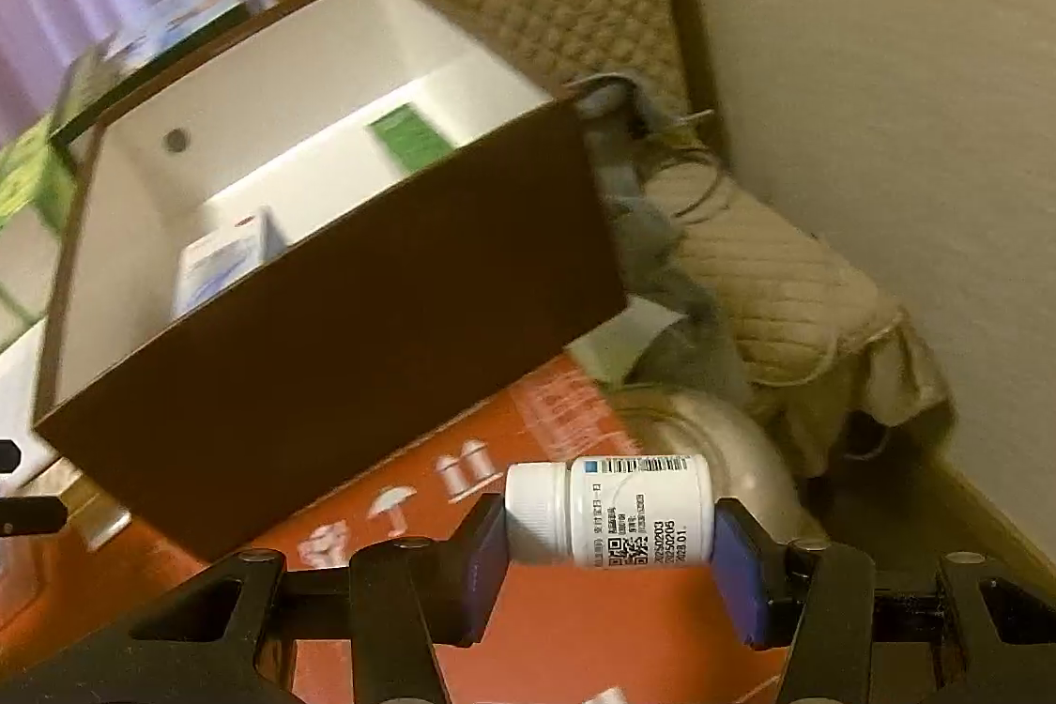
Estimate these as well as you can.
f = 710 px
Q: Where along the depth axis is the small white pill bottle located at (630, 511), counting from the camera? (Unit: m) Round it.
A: Its depth is about 0.13 meters.
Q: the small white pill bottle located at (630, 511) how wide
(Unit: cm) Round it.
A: 2 centimeters wide.
